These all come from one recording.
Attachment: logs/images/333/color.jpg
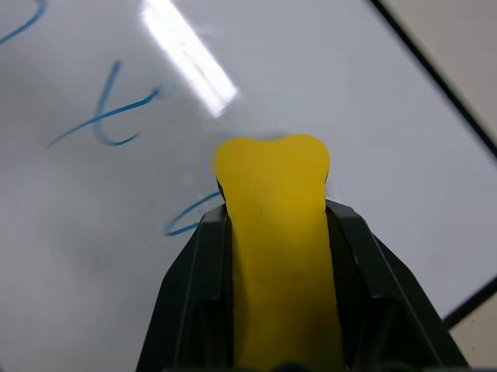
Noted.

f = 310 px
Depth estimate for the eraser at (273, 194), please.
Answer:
Seen from the camera, the eraser at (273, 194) lies at a depth of 3 inches.
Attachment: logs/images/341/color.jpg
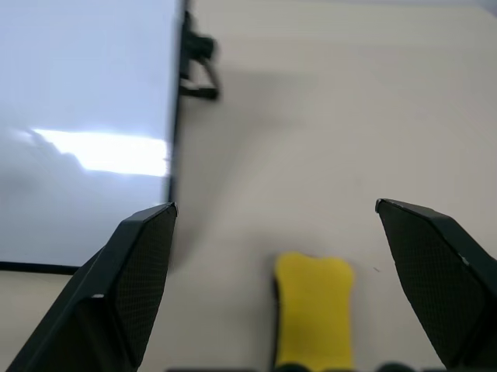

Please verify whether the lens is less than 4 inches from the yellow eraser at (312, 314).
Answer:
No.
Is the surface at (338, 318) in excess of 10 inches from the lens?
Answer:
No.
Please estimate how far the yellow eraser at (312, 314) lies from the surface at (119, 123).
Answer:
Going straight from the yellow eraser at (312, 314) to the surface at (119, 123) covers 5 inches.
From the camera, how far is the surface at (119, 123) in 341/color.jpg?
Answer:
The camera is separated from the surface at (119, 123) in 341/color.jpg by 6 inches.
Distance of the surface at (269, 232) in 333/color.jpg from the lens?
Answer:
The surface at (269, 232) in 333/color.jpg appears at a camera distance of 3 inches.
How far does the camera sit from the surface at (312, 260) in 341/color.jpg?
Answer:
Looking through the camera, the surface at (312, 260) in 341/color.jpg is about 6 inches away.
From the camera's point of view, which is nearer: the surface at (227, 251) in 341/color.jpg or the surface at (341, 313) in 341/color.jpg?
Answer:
Between the surface at (227, 251) in 341/color.jpg and the surface at (341, 313) in 341/color.jpg, the one closer to the camera is the surface at (341, 313) in 341/color.jpg.
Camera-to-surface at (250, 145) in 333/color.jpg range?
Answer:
The surface at (250, 145) in 333/color.jpg sits 4 inches from the camera.
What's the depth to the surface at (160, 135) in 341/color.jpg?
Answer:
Seen from the camera, the surface at (160, 135) in 341/color.jpg lies at a depth of 6 inches.
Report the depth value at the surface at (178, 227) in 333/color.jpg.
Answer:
The distance between the camera and the surface at (178, 227) in 333/color.jpg comes out to 5 inches.
